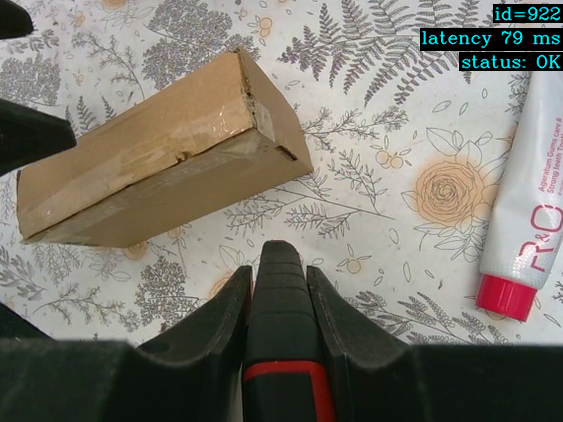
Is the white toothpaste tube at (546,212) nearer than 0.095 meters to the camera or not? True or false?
False.
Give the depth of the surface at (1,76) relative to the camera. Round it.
0.44 meters.
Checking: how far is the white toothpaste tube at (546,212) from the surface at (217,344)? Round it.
0.20 meters.
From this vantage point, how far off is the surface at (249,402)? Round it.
0.07 meters.
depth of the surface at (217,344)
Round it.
0.08 meters.
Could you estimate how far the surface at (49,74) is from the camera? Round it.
0.41 meters.
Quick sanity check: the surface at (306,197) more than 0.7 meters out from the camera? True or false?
False.
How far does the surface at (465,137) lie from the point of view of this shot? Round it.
0.25 meters.
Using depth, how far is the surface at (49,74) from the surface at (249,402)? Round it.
0.45 meters.
